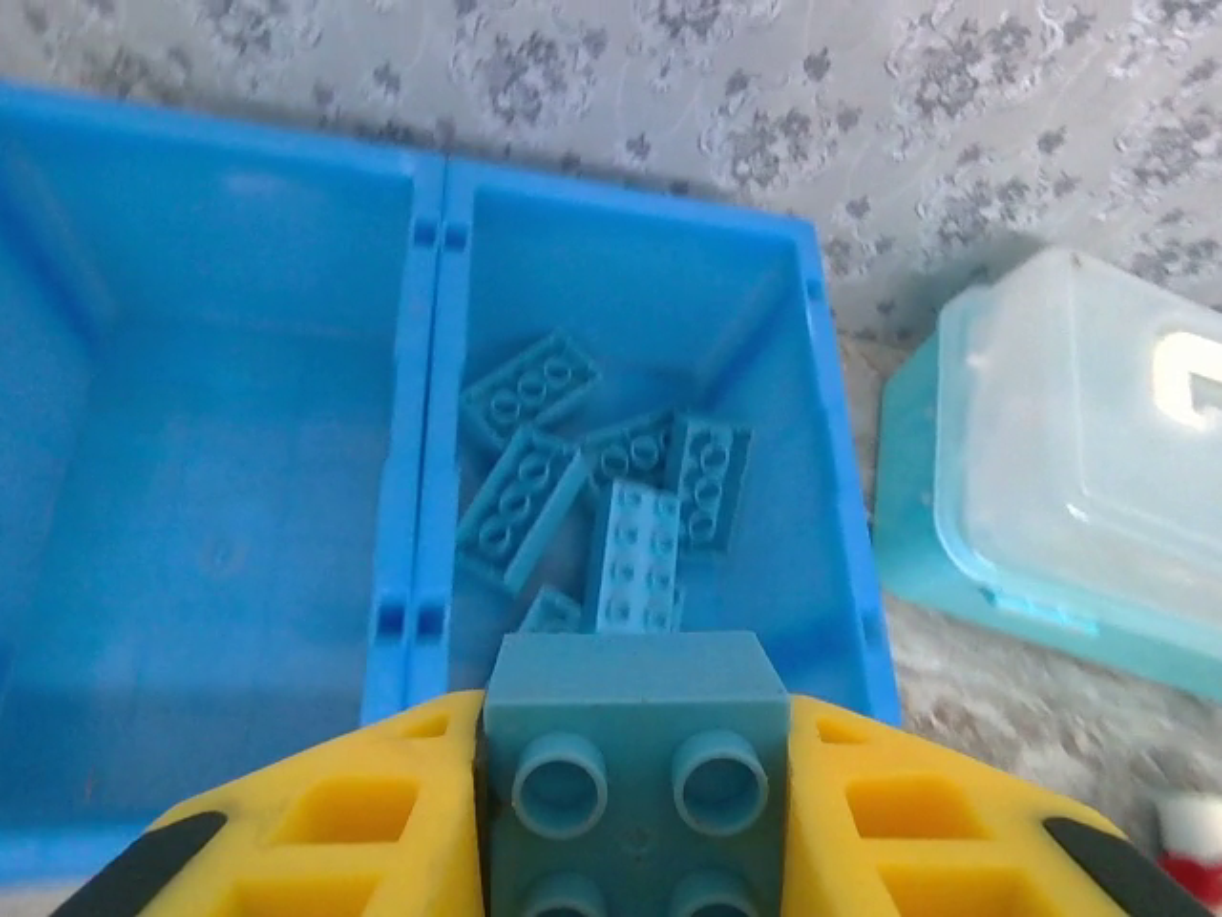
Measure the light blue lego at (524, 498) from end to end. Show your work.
Physical span ≈ 6.6 cm
Edges: (480, 574), (560, 439)
Span in pixels = √((560 − 480)² + (574 − 439)²) = 157 px
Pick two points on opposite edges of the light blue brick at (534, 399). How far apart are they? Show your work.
Physical span ≈ 3.6 cm
Edges: (509, 361), (550, 423)
Span in pixels = √((550 − 509)² + (423 − 361)²) = 74 px
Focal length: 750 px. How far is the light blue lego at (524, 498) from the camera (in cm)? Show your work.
Depth = focal length × physical span ÷ span in pixels = 750 × 6.6 ÷ 157 = 31.5 cm
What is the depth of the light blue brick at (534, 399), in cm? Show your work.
Depth = focal length × physical span ÷ span in pixels = 750 × 3.6 ÷ 74 = 36.5 cm
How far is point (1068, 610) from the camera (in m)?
0.32
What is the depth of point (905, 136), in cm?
33.3
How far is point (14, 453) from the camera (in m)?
0.26
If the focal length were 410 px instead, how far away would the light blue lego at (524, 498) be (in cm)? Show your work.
Depth = focal length × physical span ÷ span in pixels = 410 × 6.6 ÷ 157 = 17.2 cm
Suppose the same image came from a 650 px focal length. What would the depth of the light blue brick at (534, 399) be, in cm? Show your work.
Depth = focal length × physical span ÷ span in pixels = 650 × 3.6 ÷ 74 = 31.6 cm
